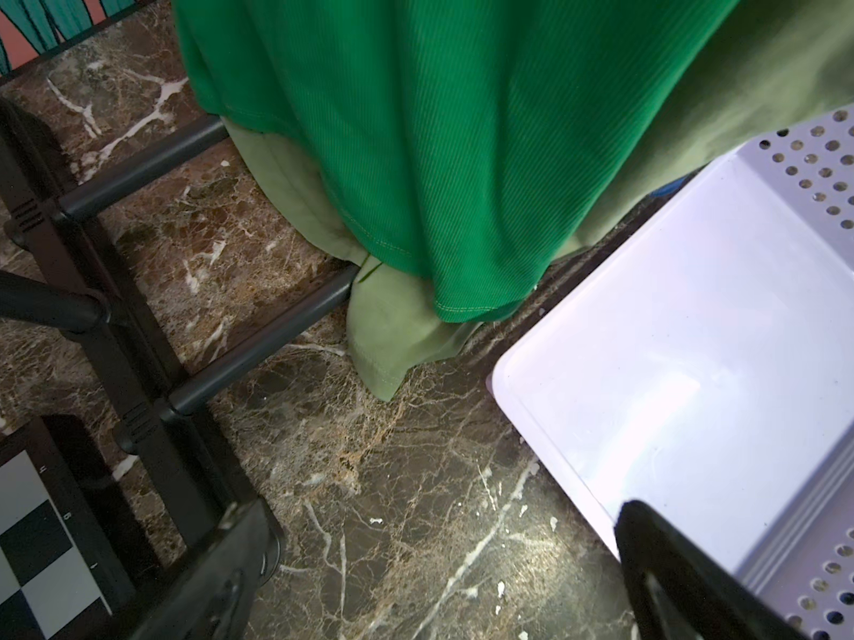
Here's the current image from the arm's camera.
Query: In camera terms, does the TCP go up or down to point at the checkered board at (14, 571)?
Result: Down.
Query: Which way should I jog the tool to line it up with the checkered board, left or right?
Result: Should be left.
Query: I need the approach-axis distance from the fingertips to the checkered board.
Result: It's 6.2 cm.
